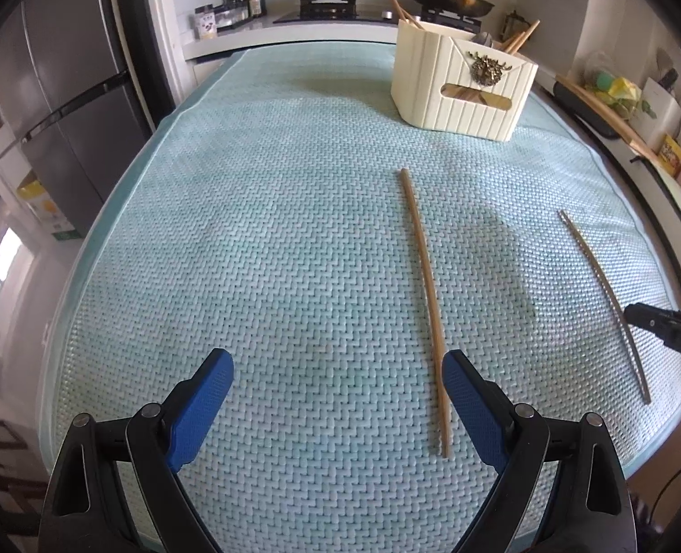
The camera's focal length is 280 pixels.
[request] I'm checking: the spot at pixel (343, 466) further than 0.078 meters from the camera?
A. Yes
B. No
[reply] A. Yes
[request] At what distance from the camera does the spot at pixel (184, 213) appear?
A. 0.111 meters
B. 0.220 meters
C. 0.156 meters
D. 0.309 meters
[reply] B. 0.220 meters
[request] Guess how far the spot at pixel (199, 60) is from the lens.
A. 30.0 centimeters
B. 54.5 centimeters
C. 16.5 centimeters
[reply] B. 54.5 centimeters
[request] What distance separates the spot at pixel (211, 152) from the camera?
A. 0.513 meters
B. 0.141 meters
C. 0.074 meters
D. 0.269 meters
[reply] D. 0.269 meters
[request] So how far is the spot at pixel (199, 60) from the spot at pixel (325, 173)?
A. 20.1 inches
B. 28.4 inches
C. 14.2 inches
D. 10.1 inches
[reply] B. 28.4 inches
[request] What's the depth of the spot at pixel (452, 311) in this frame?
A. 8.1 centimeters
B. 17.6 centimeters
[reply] B. 17.6 centimeters
